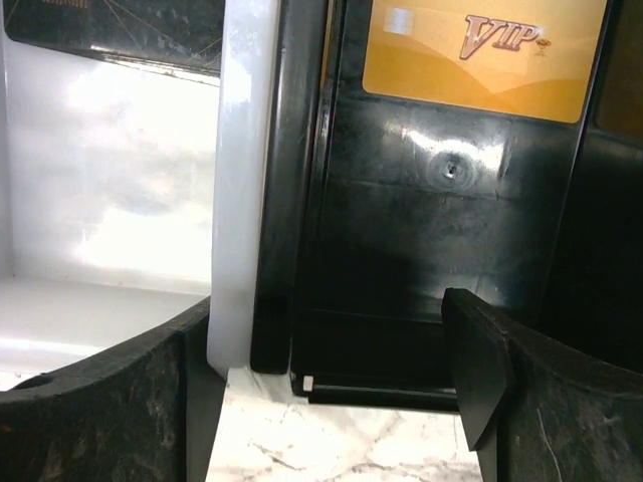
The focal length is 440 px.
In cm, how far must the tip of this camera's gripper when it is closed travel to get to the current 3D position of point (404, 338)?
3.2

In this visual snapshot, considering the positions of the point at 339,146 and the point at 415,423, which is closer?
the point at 339,146

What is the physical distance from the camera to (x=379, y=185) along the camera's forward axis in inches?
6.64

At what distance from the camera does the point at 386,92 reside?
0.161 meters

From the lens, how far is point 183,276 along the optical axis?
0.187m

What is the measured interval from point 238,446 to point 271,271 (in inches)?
5.35

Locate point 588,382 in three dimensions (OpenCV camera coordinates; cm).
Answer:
(4.3, 2.3, 6.6)

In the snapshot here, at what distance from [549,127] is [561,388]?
128mm

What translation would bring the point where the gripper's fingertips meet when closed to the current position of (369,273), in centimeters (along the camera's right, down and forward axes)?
(1.2, -0.6, 2.6)

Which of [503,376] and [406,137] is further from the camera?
[406,137]

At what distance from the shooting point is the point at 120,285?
18.8cm

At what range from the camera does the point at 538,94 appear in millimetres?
159

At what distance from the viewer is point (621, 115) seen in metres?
0.143

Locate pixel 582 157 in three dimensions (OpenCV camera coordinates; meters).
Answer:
(0.101, -0.033, 0.160)

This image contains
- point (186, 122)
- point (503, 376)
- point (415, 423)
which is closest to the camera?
point (503, 376)

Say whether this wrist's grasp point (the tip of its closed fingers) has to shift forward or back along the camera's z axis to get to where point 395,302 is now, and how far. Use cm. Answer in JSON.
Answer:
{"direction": "forward", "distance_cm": 2.8}

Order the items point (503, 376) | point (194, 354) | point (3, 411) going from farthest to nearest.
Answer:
point (194, 354)
point (503, 376)
point (3, 411)

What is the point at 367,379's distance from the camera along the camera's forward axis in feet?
0.434

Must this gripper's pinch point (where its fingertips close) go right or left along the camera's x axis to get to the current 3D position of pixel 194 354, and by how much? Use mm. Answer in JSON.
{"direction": "left", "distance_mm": 39}

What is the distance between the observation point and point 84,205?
18.1 centimetres

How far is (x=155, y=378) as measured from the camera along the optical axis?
0.298ft

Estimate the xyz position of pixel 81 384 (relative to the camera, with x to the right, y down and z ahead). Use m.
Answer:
(-0.039, 0.023, 0.074)

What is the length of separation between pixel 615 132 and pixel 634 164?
1.7cm

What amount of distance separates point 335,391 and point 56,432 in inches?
3.08

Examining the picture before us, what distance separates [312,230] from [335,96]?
5.1 cm

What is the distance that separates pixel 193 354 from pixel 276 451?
0.119m

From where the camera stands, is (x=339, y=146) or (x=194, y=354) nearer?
(x=194, y=354)
